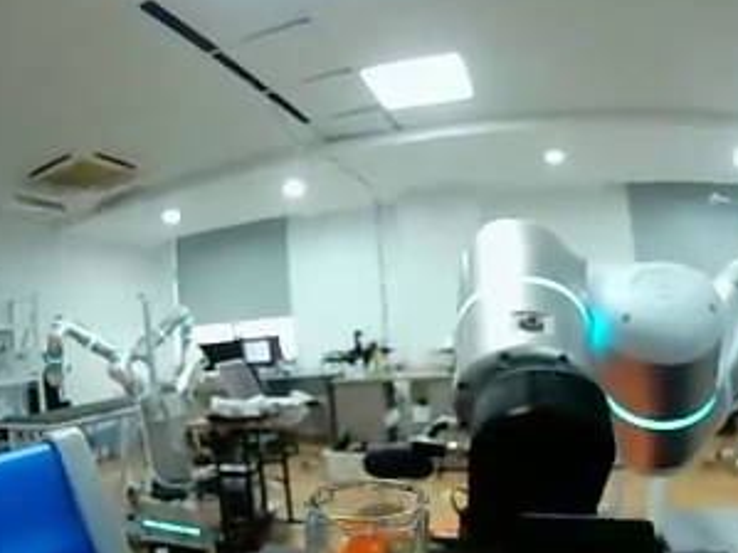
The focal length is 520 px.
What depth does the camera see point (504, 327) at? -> 1.0 feet
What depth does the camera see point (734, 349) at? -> 1.2 feet
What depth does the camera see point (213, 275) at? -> 20.0 feet
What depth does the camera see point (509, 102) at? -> 11.5 feet
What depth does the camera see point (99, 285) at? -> 17.2 feet
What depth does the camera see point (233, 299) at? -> 19.7 feet
